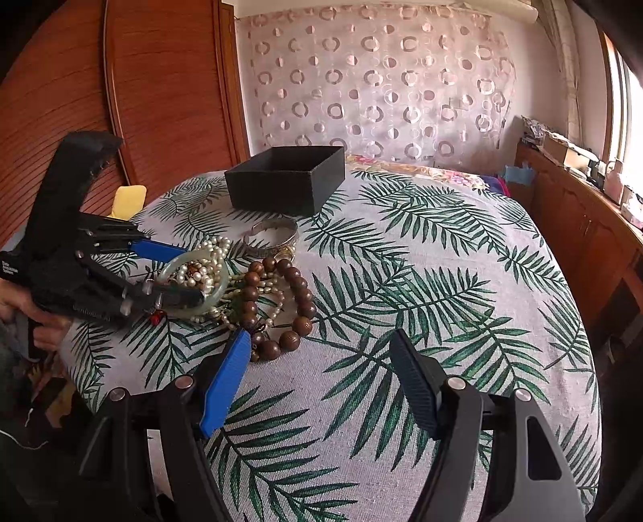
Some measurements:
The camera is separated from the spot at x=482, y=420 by 52 mm.
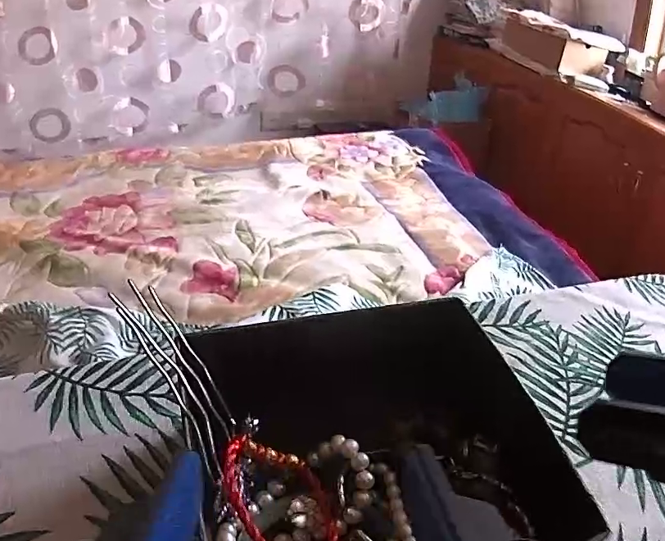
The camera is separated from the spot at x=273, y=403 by 214 mm.
